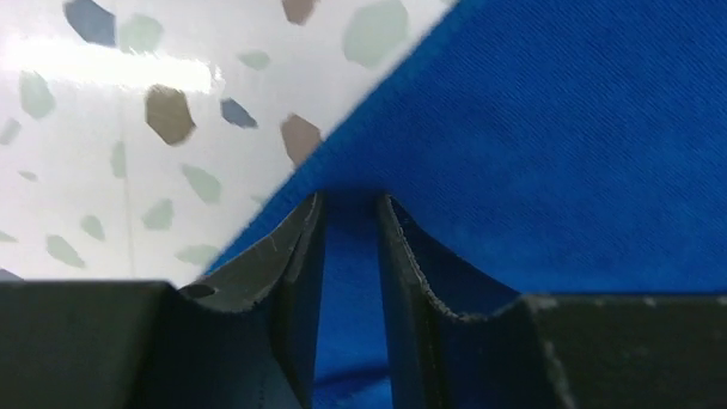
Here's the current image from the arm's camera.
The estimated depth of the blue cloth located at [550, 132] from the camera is 14.0 cm.
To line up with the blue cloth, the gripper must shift right.
